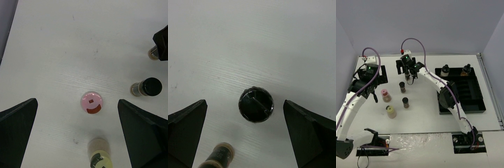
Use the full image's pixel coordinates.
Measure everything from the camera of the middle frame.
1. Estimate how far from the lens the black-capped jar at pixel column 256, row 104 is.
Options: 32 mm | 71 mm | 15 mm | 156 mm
156 mm
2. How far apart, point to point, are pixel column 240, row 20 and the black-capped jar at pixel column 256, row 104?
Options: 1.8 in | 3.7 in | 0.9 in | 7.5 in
7.5 in
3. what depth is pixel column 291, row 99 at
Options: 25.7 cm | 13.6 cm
25.7 cm
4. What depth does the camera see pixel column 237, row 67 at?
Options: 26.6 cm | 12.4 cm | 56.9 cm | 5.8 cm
26.6 cm
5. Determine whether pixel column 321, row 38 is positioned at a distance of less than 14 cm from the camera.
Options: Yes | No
No
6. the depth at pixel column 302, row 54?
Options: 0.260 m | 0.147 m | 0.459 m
0.260 m
